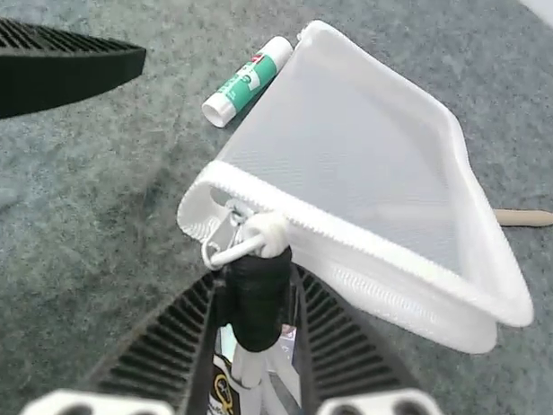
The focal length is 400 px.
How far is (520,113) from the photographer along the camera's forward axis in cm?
39.9

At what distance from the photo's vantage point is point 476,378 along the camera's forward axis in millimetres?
227

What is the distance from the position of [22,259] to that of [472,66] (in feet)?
1.420

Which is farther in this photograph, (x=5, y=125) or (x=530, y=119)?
(x=530, y=119)

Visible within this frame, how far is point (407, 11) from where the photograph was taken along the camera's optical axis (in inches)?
17.53

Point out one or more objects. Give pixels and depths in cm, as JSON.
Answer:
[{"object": "black grip", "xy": [252, 306], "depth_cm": 12.3}]

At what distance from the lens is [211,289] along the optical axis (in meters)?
0.117

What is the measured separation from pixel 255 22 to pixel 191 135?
6.37 inches

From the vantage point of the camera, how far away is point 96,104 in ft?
0.947

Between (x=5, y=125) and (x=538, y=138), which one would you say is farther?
(x=538, y=138)

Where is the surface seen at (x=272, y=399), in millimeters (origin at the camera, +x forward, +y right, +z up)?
(153, -1, -72)

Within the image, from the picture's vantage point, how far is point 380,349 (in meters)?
0.092

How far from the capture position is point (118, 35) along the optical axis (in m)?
0.342

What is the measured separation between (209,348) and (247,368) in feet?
0.136

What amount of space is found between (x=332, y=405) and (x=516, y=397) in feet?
0.675

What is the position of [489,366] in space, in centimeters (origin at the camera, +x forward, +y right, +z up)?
(23.1, 12.2, -9.1)

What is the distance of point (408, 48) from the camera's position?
41.6cm

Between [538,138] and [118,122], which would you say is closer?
[118,122]
